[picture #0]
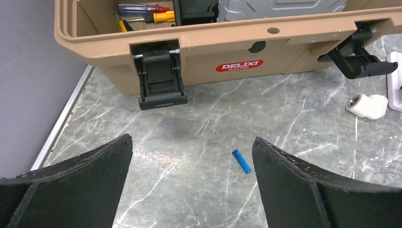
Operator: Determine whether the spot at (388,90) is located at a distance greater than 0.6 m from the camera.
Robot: no
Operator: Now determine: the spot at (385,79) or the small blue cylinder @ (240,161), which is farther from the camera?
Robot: the spot at (385,79)
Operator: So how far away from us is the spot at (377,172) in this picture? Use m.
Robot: 0.365 m
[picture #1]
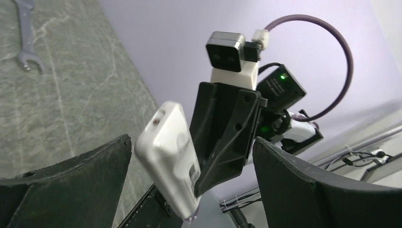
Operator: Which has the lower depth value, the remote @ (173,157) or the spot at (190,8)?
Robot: the remote @ (173,157)
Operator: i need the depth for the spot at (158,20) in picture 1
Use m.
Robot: 0.805 m
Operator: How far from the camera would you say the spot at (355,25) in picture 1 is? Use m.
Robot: 0.743 m
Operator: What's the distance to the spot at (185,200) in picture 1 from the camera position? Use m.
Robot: 0.178 m
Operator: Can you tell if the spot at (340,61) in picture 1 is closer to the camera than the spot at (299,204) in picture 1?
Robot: no
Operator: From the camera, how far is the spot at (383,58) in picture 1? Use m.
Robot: 0.761 m
